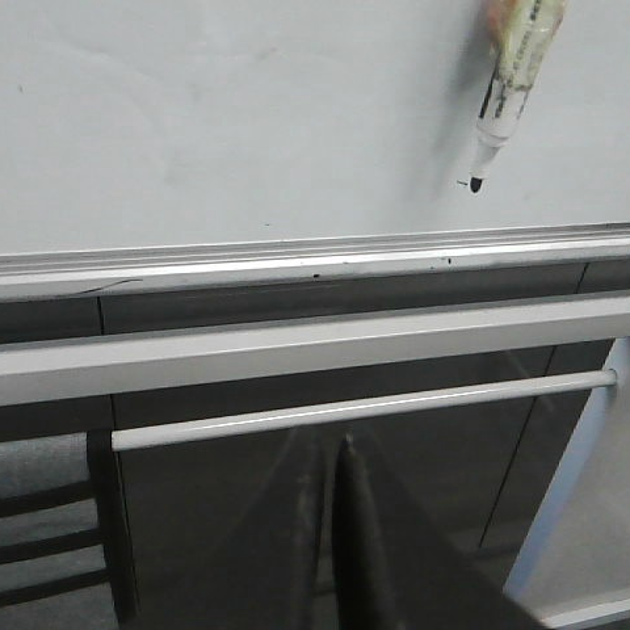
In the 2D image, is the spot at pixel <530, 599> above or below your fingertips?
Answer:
Below.
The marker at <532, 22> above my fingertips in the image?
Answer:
Yes.
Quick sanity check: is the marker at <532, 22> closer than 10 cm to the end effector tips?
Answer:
No.
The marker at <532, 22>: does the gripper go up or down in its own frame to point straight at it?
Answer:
Up.
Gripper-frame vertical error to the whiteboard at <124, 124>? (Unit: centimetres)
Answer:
Up 4.6 cm.
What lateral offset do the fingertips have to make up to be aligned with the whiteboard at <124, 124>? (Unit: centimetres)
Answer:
Left 7.1 cm.
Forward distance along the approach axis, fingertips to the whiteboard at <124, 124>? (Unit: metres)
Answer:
0.138 m.
